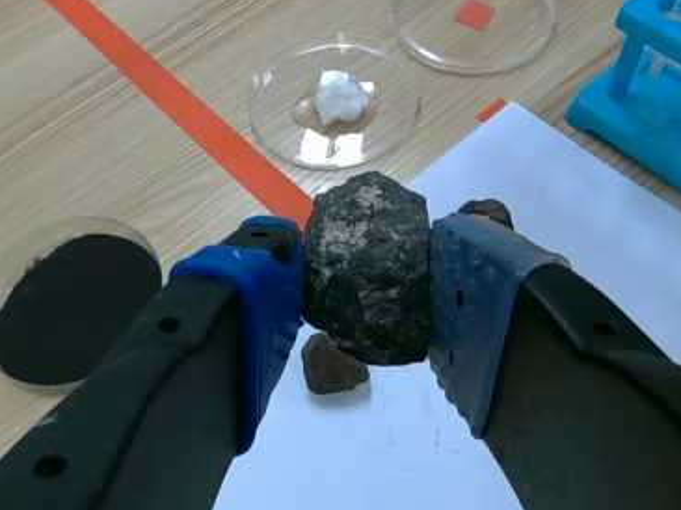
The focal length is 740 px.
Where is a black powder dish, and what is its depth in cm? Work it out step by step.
Position in the image: (82, 287)
Endpoints: (3, 372), (126, 227)
Span in the image = sqrt((126 - 3)**2 + (372 - 227)**2) = 190 px
True span ~ 8.9 cm
Depth = focal length * true span / span in the image = 740 * 8.9 / 190 = 34.7 cm
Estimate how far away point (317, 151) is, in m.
0.381
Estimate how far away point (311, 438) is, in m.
0.300
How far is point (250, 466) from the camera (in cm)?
29.6
